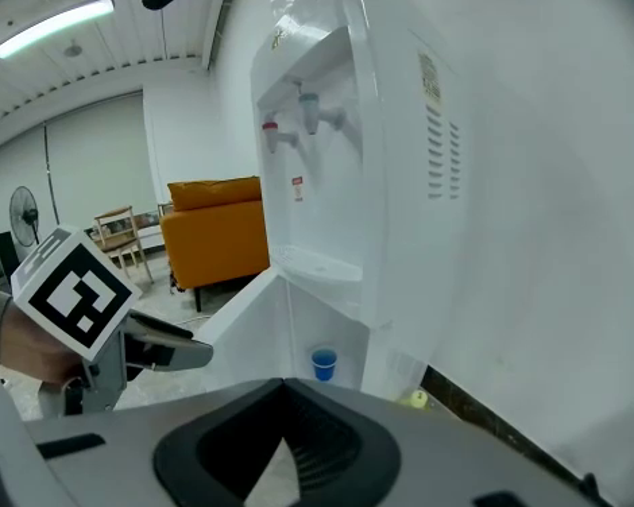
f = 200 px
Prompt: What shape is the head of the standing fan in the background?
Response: The fan's head is round.

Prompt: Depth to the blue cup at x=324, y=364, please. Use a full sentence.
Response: From the viewpoint of this photo, the blue cup at x=324, y=364 is 0.49 metres away.

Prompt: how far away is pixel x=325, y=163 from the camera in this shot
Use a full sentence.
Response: In camera coordinates, pixel x=325, y=163 has a depth of 0.28 metres.

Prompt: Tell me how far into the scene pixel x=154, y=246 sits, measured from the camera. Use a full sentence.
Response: In camera coordinates, pixel x=154, y=246 has a depth of 2.48 metres.

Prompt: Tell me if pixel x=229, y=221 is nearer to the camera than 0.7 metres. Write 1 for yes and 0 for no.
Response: 0

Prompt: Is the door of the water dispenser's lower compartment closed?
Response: No, the door of the lower compartment is open.

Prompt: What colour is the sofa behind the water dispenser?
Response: Orange

